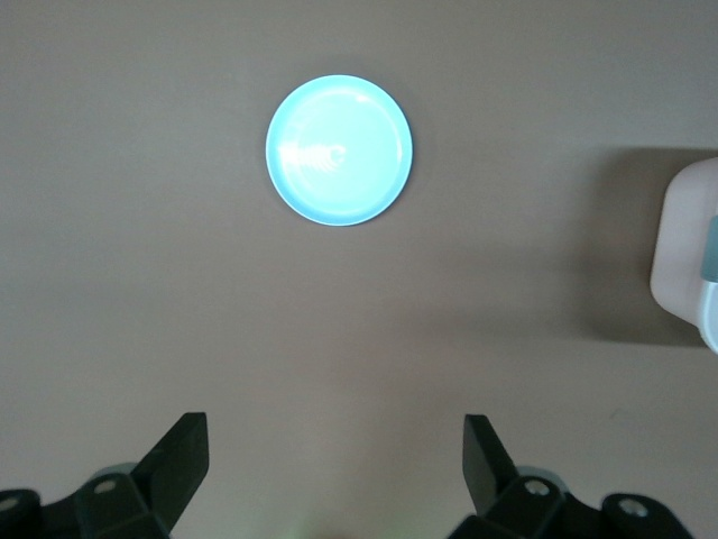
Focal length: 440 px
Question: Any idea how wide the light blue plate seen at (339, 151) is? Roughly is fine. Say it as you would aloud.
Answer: Seven inches.

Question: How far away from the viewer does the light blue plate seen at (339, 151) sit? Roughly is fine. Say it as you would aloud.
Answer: Twenty-two inches.

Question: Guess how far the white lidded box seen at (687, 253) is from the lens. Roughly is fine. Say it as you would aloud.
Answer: Nineteen inches.

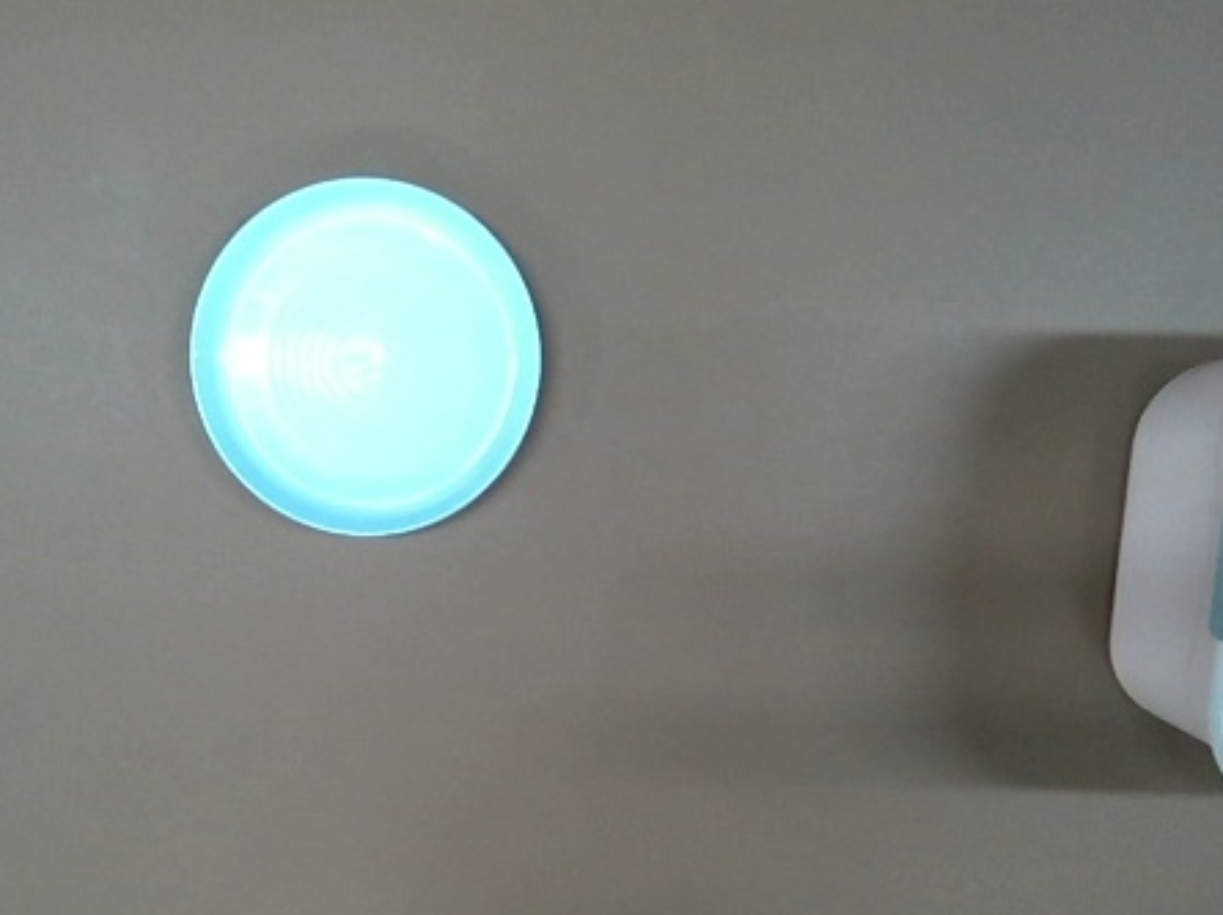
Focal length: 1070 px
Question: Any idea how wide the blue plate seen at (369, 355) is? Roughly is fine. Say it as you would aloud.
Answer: Seven inches.

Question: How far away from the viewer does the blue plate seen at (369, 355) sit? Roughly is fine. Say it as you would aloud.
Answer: Twenty-three inches.

